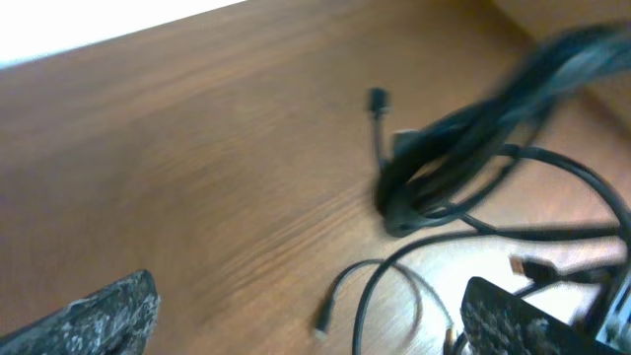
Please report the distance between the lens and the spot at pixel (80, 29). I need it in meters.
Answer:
0.439
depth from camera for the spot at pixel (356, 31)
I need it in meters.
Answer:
0.610
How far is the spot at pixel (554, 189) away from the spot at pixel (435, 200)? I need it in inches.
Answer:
22.1
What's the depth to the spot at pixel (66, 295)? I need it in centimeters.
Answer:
32.9
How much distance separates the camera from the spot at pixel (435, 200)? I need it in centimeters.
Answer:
13.5
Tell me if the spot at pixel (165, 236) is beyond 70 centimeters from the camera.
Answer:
No.
